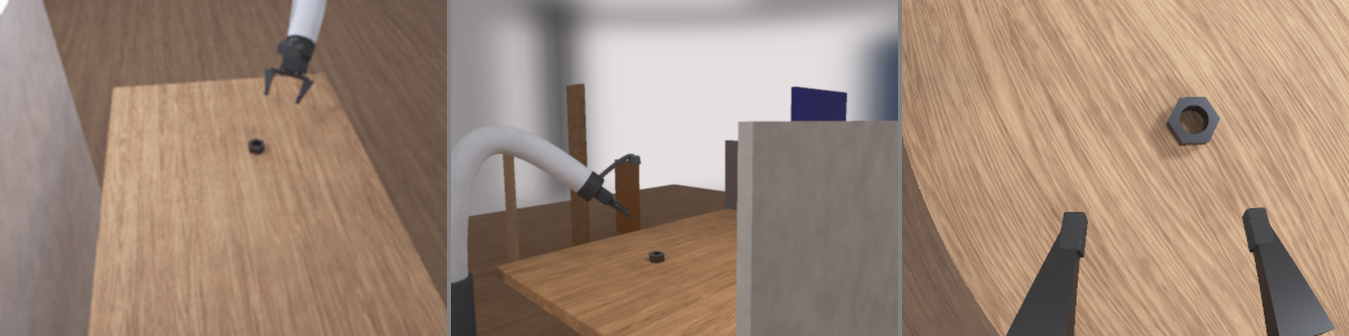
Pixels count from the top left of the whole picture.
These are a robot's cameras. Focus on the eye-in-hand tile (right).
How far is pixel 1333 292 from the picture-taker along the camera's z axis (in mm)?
241

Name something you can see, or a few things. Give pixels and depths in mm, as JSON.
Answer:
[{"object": "nut", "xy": [1202, 111], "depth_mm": 243}]

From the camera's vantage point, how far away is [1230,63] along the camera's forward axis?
10.04 inches

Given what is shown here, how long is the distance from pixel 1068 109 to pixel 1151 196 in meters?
0.11

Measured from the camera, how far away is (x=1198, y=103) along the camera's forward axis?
23.5cm

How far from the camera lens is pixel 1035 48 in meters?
0.27

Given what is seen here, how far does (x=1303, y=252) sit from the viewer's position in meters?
0.24

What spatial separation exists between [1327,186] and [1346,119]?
0.08 metres

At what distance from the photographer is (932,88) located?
27.1 centimetres

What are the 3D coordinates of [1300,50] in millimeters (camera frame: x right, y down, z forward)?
(182, -118, 251)

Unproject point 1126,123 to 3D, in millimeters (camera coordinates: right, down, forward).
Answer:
(0, -39, 258)

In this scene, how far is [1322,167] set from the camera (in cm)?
24.6

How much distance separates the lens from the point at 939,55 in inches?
10.74
